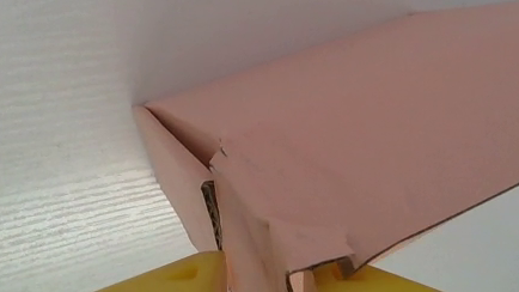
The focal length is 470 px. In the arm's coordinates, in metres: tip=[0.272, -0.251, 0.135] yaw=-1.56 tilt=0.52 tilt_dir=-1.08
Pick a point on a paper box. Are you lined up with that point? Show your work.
Paper box: at (327, 153)
Spot straight below the gripper: (140, 139)
Error right in the image ≈ 0.013 m
Error up in the image ≈ 0.024 m, ignoring height (the point only appears below the landing spot because of the viewpoint)
Image right, in the arm's axes = (cos(yaw), sin(yaw)) = (cos(-1.56), sin(-1.56)) = (0.011, -1.000)
Image up, in the arm's axes = (-sin(yaw), cos(yaw)) = (1.000, 0.011)
Move = error right × image right + error up × image up = 0.013 × (0.011, -1.000) + 0.024 × (1.000, 0.011) = (0.024, -0.013) m
Goal = tip + move = (0.272, -0.251) + (0.024, -0.013) = (0.296, -0.264) m
Distance to move = √(0.024² + (-0.013)²) = 0.027 m
Lined up (within 0.02 m)? 0.027 ≥ 0.02, so no
